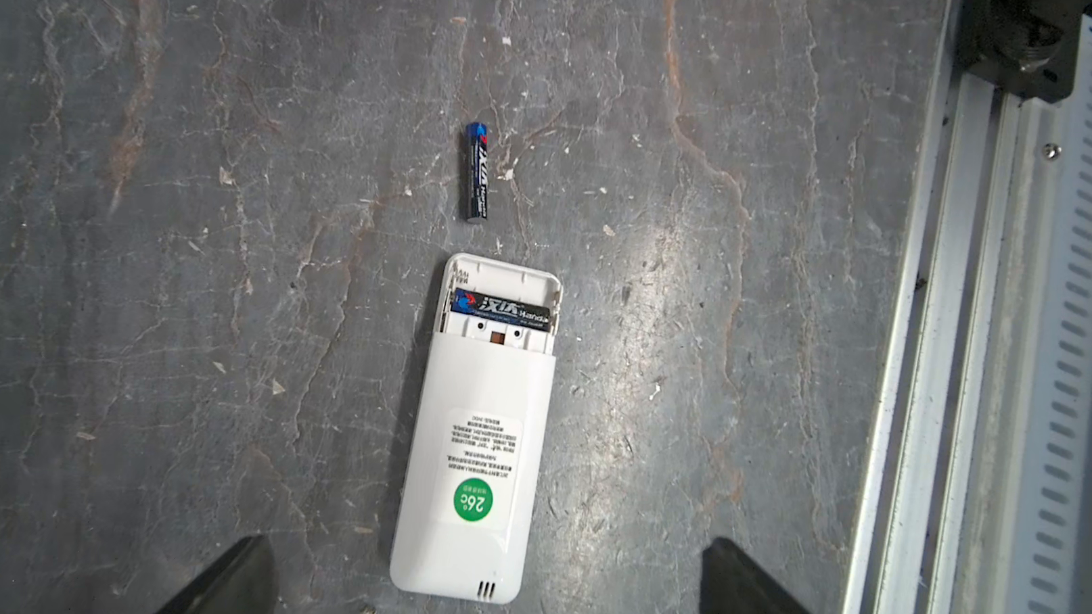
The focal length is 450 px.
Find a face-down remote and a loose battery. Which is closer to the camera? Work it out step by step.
Face-down remote: pixel (472, 452), depth: about 18.3 cm
Loose battery: pixel (477, 172), depth: about 20.4 cm
Comparison: 18.3 < 20.4
Answer: face-down remote
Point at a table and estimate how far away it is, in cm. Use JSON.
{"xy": [107, 269], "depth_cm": 18.6}
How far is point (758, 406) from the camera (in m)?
0.222
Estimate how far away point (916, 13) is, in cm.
26.6
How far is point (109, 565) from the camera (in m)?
0.175
